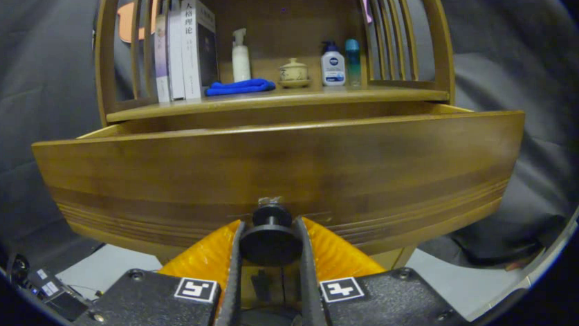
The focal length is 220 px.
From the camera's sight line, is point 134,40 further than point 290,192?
Yes

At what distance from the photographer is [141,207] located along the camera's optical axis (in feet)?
0.48

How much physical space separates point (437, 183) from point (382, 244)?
0.07m

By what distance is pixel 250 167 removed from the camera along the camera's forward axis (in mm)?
136

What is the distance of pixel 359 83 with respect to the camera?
0.54m

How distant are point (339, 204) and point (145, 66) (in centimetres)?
47.7

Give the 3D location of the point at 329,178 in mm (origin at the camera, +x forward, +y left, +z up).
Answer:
(142, -26, -12)

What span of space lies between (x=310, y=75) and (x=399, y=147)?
49.9 cm

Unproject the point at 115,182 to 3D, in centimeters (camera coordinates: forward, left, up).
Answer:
(13.9, 13.8, -2.4)

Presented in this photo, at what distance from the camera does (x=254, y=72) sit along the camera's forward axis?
1.828 feet

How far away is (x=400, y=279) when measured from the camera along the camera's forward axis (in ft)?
0.21

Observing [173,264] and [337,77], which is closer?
[173,264]

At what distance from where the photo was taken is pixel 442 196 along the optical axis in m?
0.15

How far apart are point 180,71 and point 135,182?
374 mm

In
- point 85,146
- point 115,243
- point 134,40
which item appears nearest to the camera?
point 85,146

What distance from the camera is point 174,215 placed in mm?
149

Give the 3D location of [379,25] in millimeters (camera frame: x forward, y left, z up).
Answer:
(402, -226, 363)

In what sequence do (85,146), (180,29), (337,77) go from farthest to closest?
(337,77) → (180,29) → (85,146)

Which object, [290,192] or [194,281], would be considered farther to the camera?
[290,192]

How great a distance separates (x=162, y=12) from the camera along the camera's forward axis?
352mm

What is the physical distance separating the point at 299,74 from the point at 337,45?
174mm

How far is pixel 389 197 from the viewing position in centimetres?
15.1

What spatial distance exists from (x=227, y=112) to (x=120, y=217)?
20.7 centimetres
